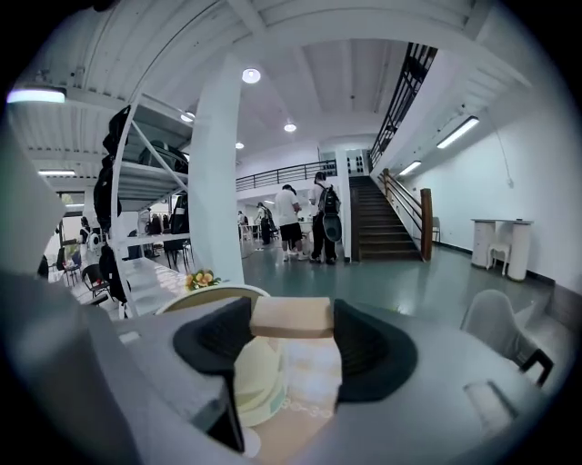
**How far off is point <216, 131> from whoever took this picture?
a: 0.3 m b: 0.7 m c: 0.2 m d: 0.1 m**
b

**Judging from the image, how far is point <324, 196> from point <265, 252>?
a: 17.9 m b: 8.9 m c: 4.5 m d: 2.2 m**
d

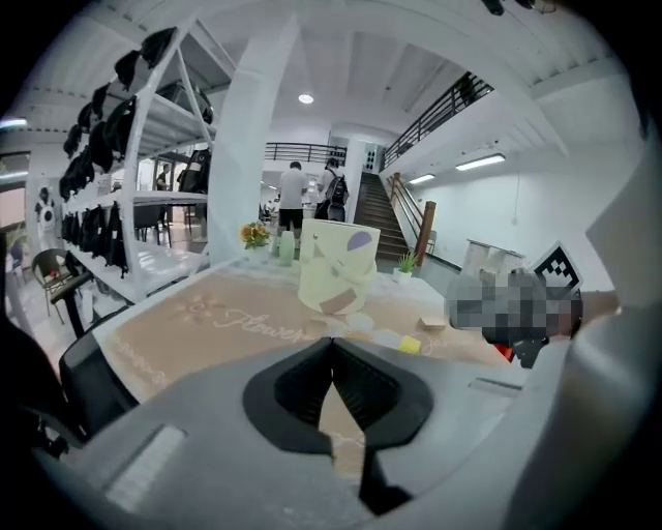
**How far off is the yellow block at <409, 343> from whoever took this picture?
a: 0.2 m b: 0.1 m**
a

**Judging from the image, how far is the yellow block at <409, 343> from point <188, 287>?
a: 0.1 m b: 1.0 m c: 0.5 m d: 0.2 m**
c

